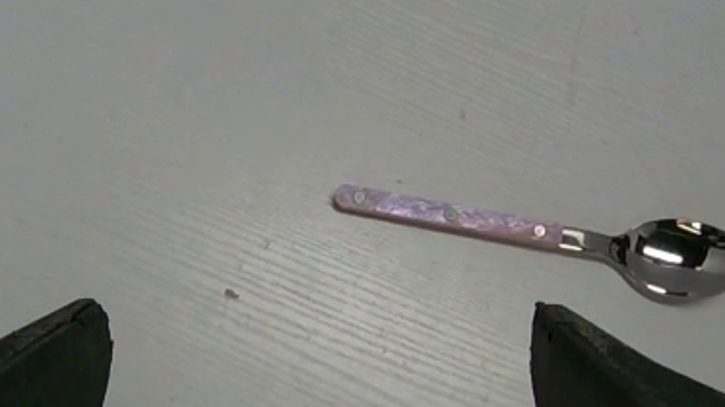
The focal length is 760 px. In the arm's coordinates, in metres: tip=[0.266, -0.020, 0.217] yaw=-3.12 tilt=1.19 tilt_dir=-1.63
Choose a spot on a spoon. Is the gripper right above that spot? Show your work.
Spoon: at (675, 260)
Spot straight below the gripper: (248, 404)
Offset right in the image ~ 0.204 m
Offset up in the image ~ 0.071 m
Image right, in the arm's axes = (cos(yaw), sin(yaw)) = (cos(-3.12), sin(-3.12)) = (-1.000, -0.022)
Image up, in the arm's axes = (-sin(yaw), cos(yaw)) = (0.022, -1.000)
Move = offset right * image right + offset up * image up = 0.204 * (-1.000, -0.022) + 0.071 * (0.022, -1.000) = (-0.202, -0.075) m
Target = tip + move = (0.266, -0.020) + (-0.202, -0.075) = (0.064, -0.095) m
Length of the move = sqrt((-0.202)**2 + (-0.075)**2) = 0.215 m
Lined up (within 0.02 m)? 0.215 >= 0.02, so no
